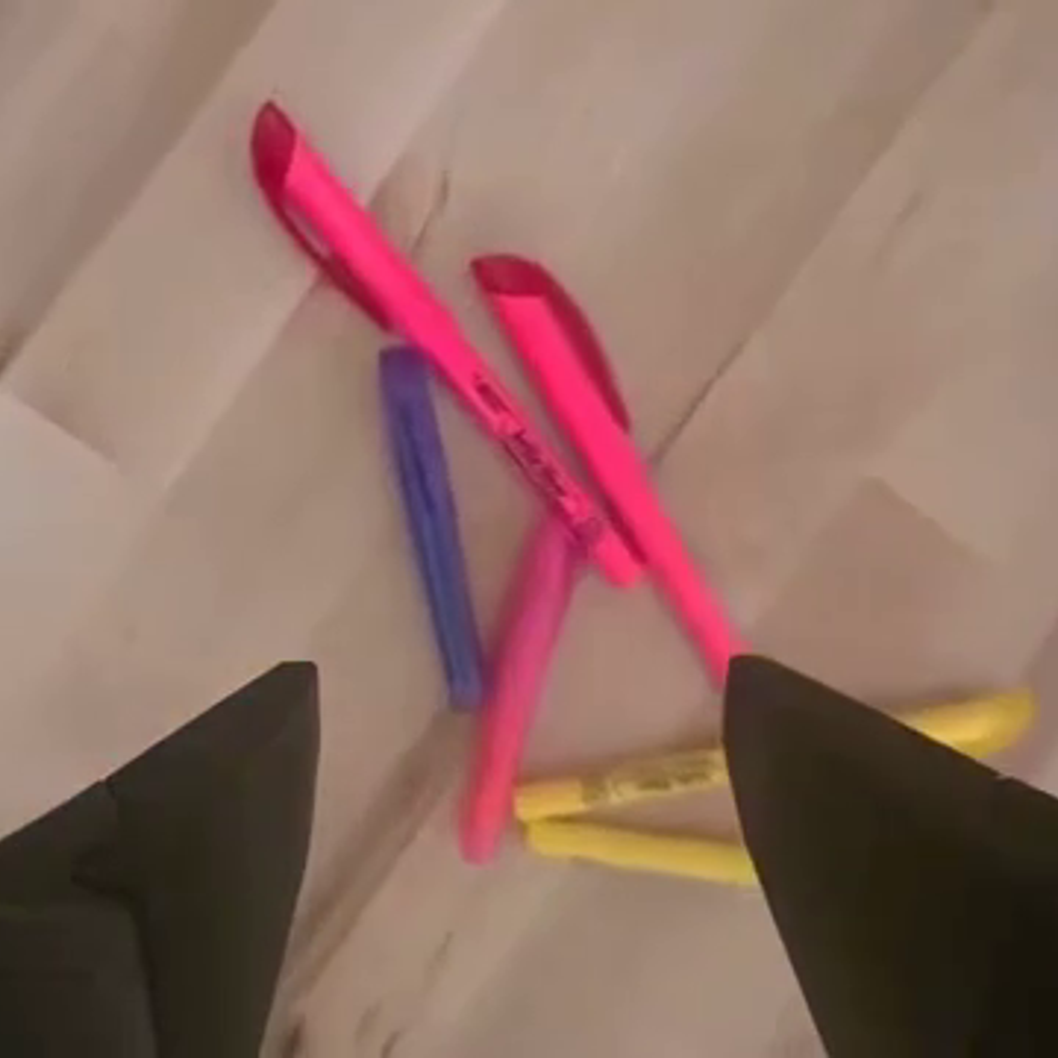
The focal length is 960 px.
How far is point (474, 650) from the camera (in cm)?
23.4
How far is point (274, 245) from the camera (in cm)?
21.8
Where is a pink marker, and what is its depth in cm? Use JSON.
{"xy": [324, 218], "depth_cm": 21.2}
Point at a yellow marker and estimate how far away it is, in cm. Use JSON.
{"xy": [980, 724], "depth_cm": 24.7}
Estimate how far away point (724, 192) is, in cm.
22.6
